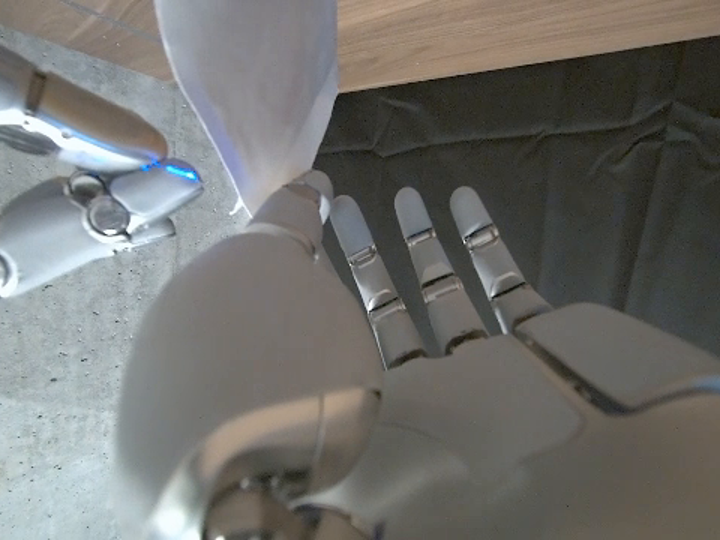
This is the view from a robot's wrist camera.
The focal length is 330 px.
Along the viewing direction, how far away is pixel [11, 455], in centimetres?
Roughly 66.0 centimetres.
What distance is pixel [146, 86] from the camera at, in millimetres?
Roughly 719 millimetres.
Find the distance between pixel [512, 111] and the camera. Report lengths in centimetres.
Roughly 45.4 centimetres.
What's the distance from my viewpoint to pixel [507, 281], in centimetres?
Roughly 11.5 centimetres.
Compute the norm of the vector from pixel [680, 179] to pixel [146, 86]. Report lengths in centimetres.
Roughly 90.6 centimetres.
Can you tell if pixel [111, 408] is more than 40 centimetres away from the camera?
Yes.
